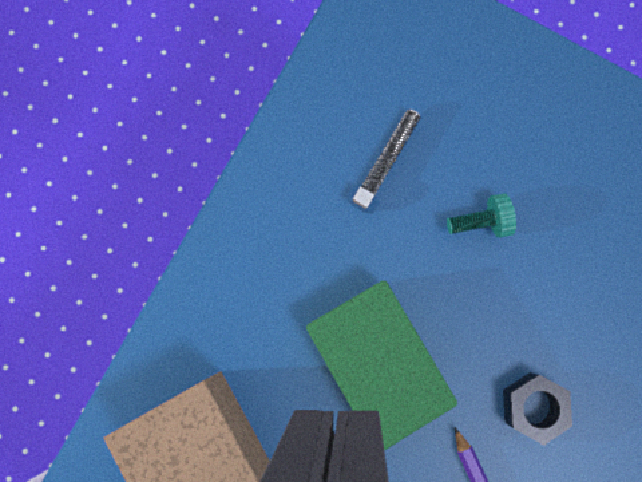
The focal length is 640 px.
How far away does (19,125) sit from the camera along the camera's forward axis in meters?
1.095

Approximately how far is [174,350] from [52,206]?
0.746 meters

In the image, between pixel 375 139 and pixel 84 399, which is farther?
pixel 84 399

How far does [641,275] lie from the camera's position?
0.433 m

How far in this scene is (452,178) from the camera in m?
0.442

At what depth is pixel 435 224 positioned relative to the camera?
1.439 feet

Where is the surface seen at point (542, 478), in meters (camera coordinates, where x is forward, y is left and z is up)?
(0.419, -0.148, -0.158)

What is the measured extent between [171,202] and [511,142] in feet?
2.429

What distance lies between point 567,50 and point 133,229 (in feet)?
2.624

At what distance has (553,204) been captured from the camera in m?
0.440

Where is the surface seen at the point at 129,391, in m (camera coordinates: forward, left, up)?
(0.428, 0.127, -0.100)

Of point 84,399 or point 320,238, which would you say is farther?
point 84,399

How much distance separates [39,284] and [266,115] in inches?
30.05

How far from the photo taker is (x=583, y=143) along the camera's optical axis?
44.4 cm

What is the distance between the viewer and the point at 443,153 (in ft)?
1.458

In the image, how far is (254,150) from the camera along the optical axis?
446 millimetres
